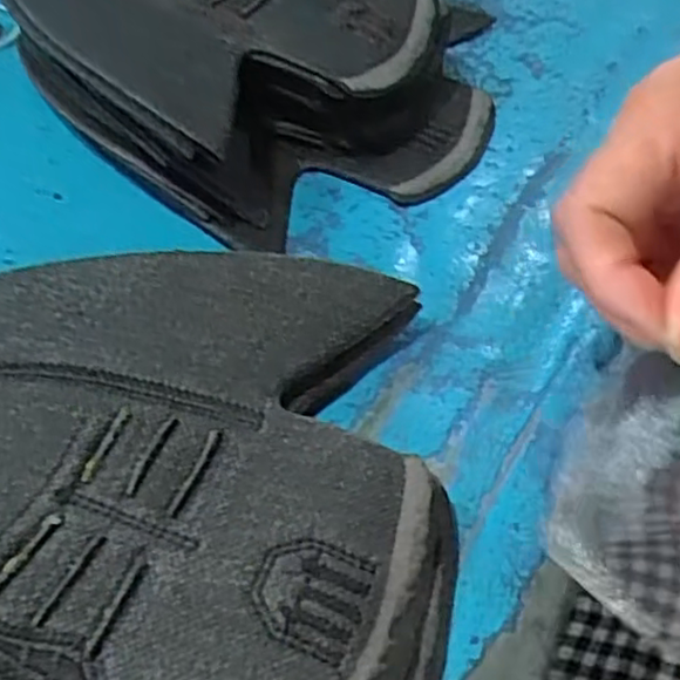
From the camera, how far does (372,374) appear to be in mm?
253

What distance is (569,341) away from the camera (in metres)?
0.267

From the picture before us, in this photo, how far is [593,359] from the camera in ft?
0.863

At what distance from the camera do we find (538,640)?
0.204 m

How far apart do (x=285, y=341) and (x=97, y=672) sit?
0.099m

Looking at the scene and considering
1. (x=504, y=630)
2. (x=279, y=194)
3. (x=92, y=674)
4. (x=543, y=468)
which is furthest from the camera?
(x=279, y=194)

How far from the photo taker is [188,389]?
22.9 cm

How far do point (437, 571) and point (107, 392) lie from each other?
0.330 feet

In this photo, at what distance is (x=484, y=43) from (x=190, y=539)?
0.912ft

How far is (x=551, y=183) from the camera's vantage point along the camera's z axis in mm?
316

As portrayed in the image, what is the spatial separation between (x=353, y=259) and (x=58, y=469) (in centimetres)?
12.3

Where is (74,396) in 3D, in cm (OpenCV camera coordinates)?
(-7.2, 1.5, 22.5)

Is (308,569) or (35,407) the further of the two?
(35,407)

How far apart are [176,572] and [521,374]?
0.401ft

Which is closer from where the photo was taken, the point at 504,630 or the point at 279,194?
the point at 504,630

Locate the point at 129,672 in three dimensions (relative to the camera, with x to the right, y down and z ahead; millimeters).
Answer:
(-45, 71, 181)

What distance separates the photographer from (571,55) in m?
0.378

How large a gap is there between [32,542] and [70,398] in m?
0.041

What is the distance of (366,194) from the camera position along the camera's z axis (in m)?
0.305

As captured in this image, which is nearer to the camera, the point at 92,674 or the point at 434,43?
the point at 92,674

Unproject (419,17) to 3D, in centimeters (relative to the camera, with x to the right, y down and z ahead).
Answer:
(3.3, -13.3, 32.9)

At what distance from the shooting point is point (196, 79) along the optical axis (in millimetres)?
283

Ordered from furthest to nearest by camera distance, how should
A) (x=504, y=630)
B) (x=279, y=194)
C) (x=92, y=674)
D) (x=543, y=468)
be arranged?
(x=279, y=194)
(x=543, y=468)
(x=504, y=630)
(x=92, y=674)
